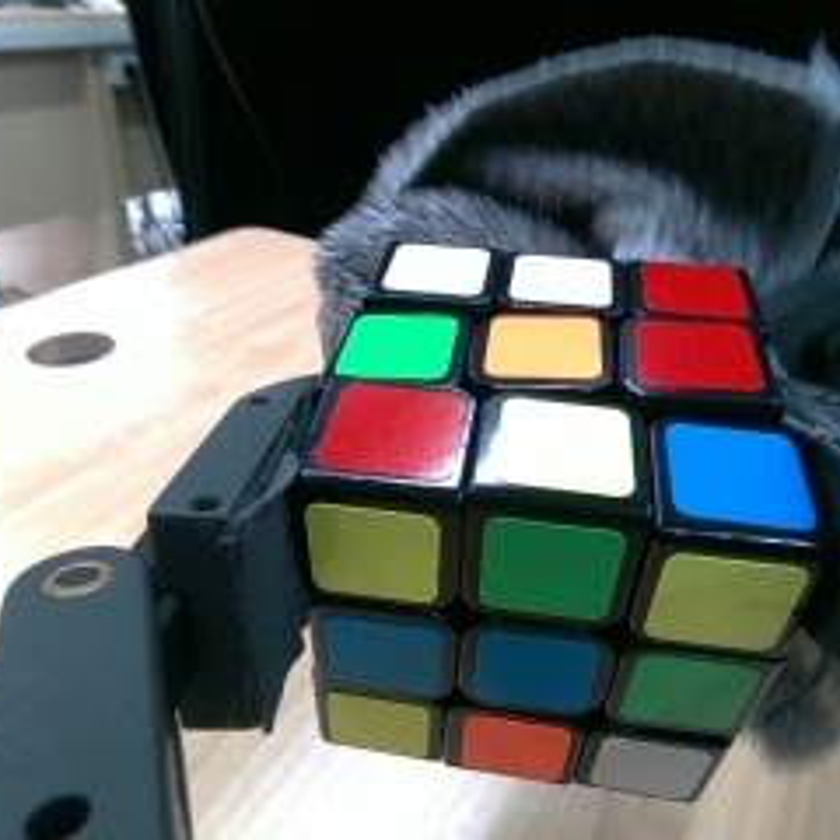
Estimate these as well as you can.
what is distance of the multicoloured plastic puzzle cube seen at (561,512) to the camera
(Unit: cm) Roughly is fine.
Depth: 8 centimetres.
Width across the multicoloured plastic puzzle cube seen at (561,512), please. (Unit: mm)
55 millimetres
